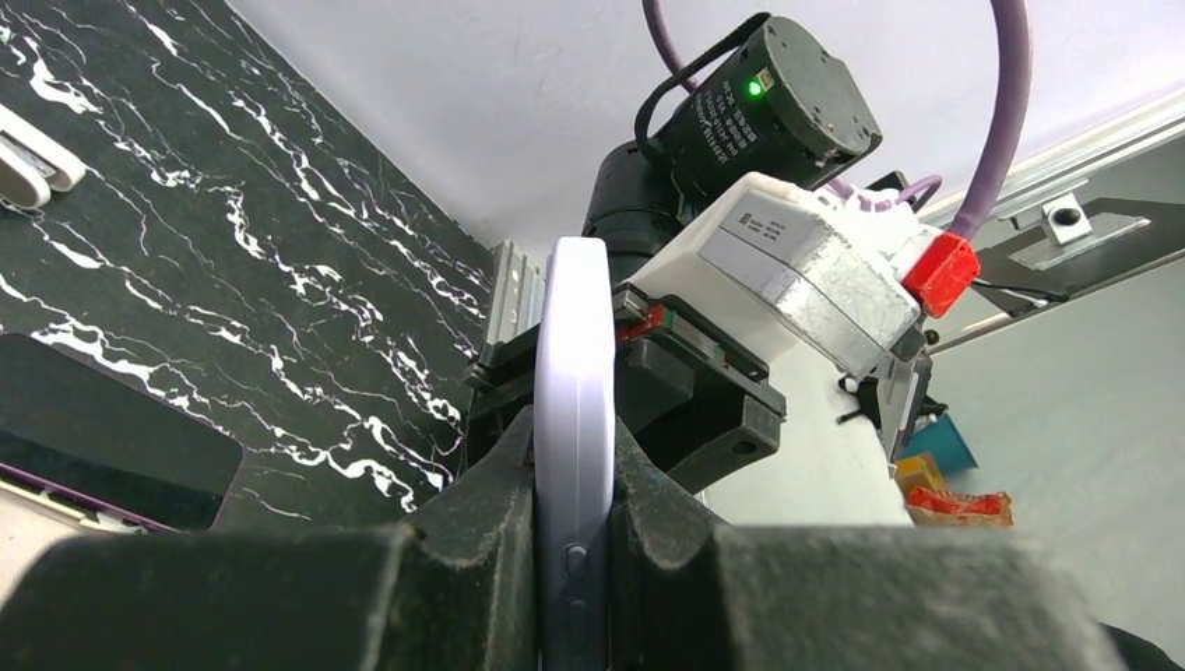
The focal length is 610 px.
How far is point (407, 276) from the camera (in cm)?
64.6
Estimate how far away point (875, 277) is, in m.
0.138
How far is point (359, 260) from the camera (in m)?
0.595
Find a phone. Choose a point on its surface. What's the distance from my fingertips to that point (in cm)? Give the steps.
Where the fingertips would meet: pixel (572, 413), depth ~ 14.9 cm
Phone: pixel (101, 446), depth ~ 33.9 cm
Forward = object depth - fingertip depth = 33.9 - 14.9 = 19.0 cm
Right of the fingertips ~ -27.1 cm
Down from the fingertips ~ 4.2 cm
Distance = sqrt(forward**2 + right**2 + down**2) = sqrt(19.0**2 + (-27.1)**2 + 4.2**2) = 33.4 cm
